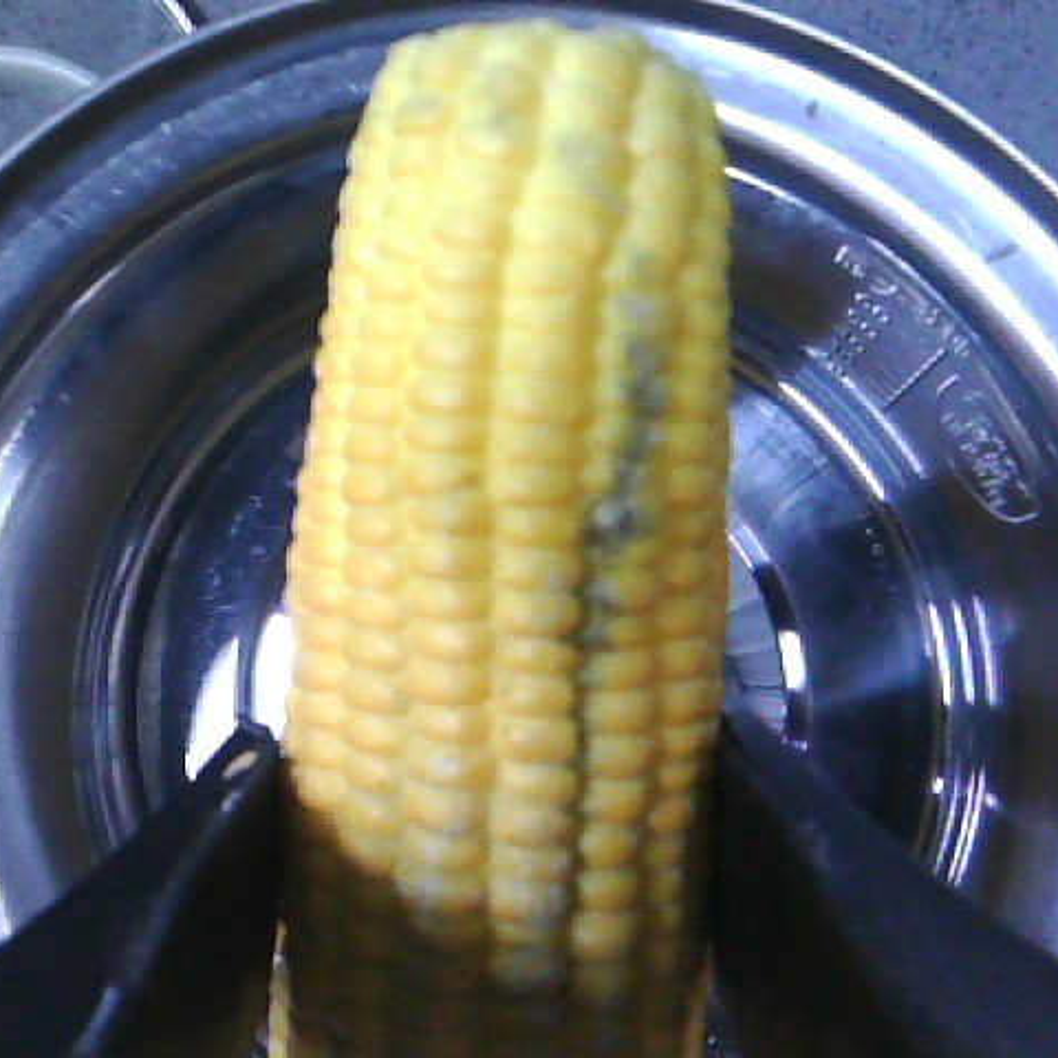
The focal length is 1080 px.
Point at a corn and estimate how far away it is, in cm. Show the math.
Pixel: (505, 567)
Edge pixels: (297, 536), (724, 549)
Size in pixels = √((724 - 297)² + (549 - 536)²) = 427 px
Real size ≈ 4.1 cm
Depth = focal length · real size / size in pixels = 1080 · 4.1 / 427 = 10.4 cm
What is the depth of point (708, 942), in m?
0.108
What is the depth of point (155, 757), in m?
0.230
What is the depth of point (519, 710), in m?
0.096
